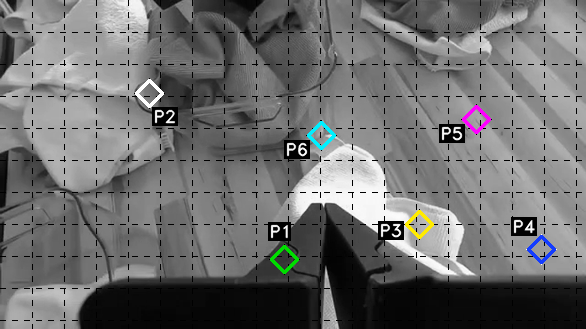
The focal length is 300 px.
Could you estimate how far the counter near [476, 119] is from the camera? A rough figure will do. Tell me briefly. I'd estimate 12 inches.
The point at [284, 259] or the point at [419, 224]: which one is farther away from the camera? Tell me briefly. The point at [419, 224], it's more distant.
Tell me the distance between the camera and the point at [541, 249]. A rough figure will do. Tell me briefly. That's 10 inches.
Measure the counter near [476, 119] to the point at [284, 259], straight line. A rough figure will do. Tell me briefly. Looks like 12 inches.
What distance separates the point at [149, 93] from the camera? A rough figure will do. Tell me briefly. Depth: 12 inches.
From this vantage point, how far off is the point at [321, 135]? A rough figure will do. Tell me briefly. The point at [321, 135] sits about 13 inches away.
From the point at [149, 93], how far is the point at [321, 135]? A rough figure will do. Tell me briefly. It's about 7 inches.
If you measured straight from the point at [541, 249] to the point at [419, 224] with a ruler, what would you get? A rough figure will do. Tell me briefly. The distance is about 4 inches.
